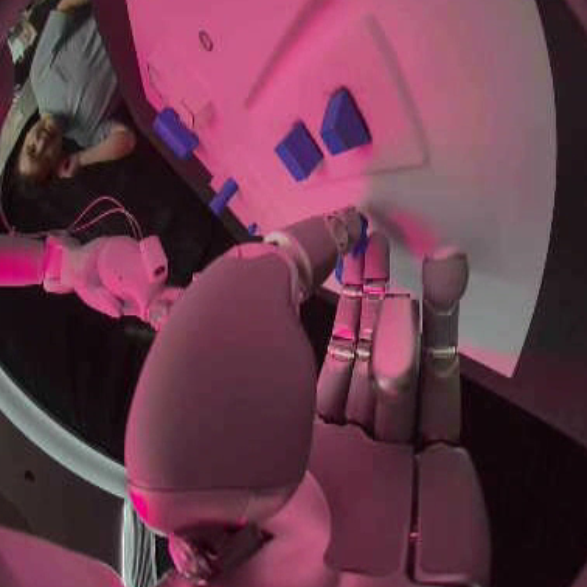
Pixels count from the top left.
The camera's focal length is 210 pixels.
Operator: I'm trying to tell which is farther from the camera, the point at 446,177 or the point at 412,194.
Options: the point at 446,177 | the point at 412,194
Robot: the point at 412,194
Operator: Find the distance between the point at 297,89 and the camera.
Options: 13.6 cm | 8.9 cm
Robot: 8.9 cm
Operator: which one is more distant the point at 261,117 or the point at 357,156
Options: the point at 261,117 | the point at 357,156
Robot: the point at 261,117
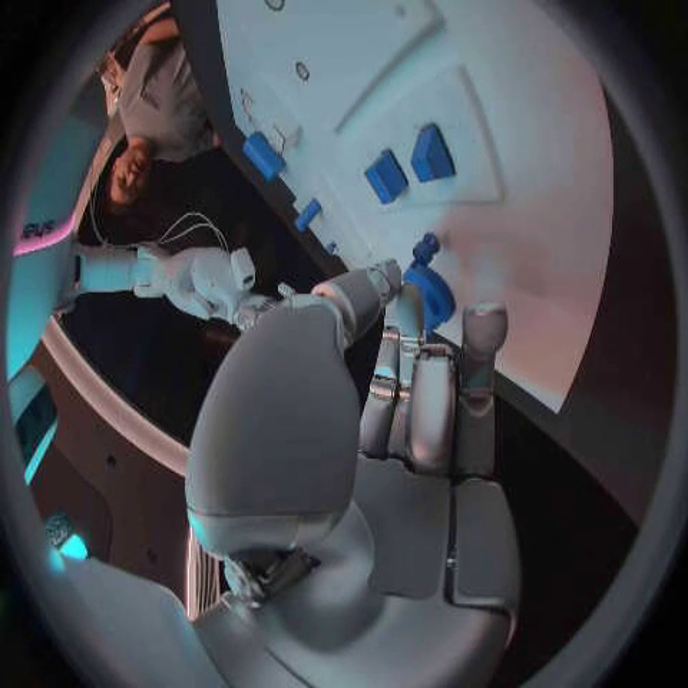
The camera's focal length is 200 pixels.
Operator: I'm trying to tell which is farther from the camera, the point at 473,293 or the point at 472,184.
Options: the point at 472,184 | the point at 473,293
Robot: the point at 473,293
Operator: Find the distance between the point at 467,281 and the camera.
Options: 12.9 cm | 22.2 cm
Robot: 12.9 cm
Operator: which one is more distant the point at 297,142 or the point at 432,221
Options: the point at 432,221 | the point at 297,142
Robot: the point at 297,142
